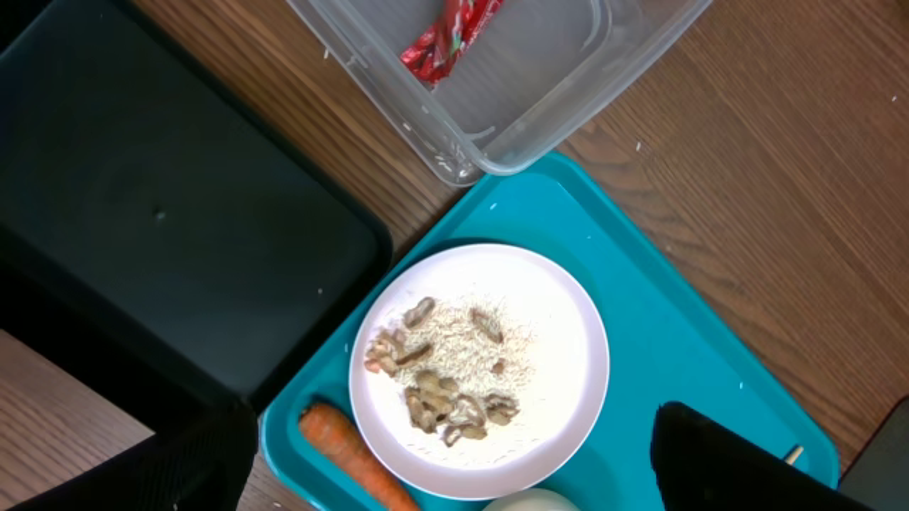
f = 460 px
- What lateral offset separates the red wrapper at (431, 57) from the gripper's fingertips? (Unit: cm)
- 1.6 cm left
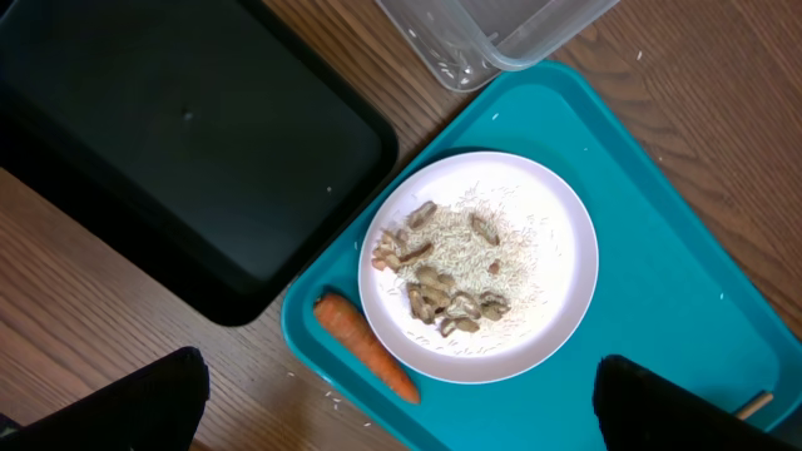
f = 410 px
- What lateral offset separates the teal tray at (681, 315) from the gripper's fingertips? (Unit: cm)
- 24.6 cm right
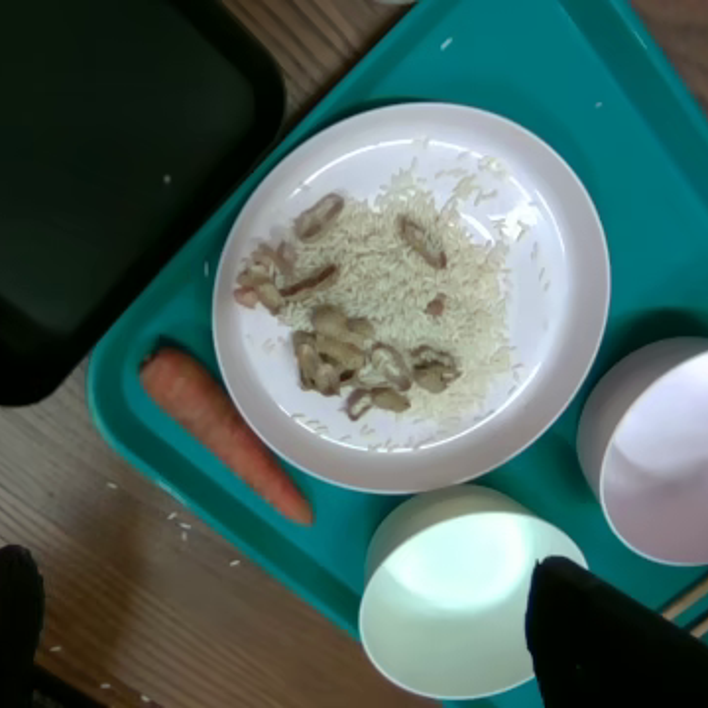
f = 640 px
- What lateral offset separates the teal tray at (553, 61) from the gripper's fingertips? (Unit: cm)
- 11.9 cm right
